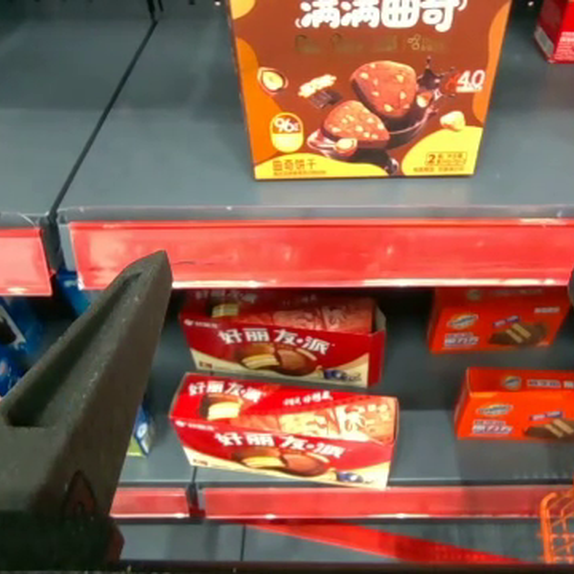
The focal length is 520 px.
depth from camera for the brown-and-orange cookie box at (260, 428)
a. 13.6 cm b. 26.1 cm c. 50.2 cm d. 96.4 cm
c
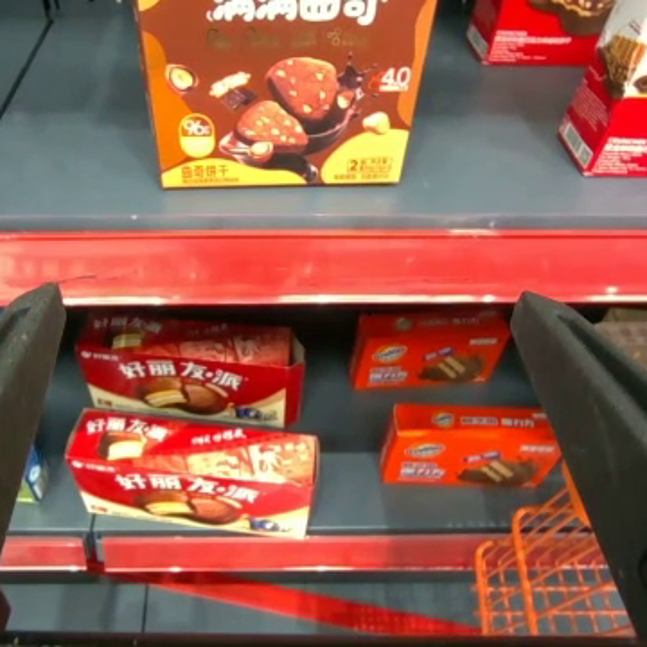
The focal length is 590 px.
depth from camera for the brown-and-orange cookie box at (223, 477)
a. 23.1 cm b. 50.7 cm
b
